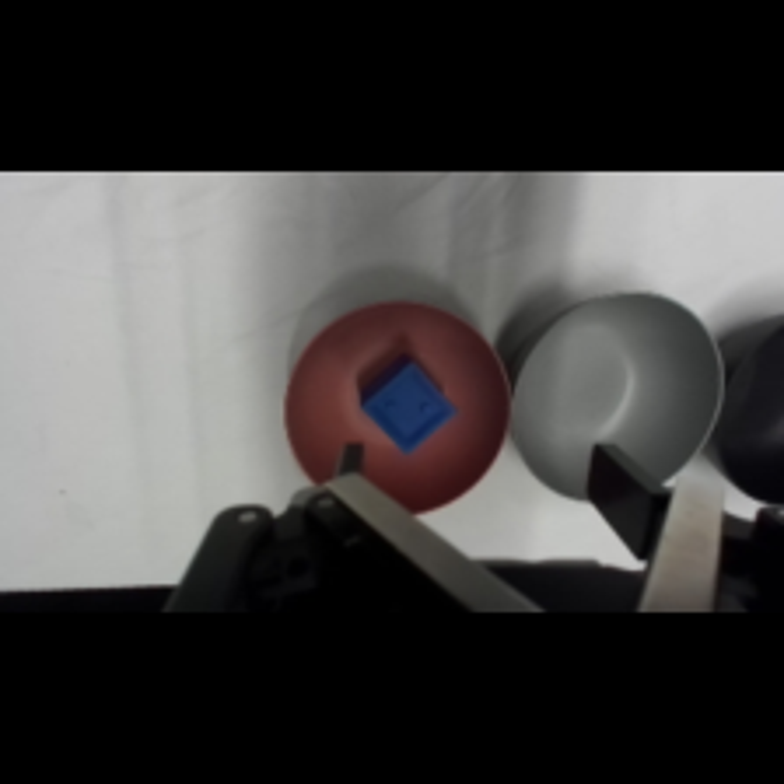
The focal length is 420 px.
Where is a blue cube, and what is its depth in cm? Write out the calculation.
Pixel: (404, 400)
Endpoints: (383, 378), (431, 433)
Apparent size = √((431 − 383)² + (433 − 378)²) = 73 px
Actual size ≈ 5.8 cm
Distance = focal length × actual size ÷ apparent size = 420 × 5.8 ÷ 73 = 33.4 cm
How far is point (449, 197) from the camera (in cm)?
34.2
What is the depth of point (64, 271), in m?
0.33
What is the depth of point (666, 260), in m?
0.37
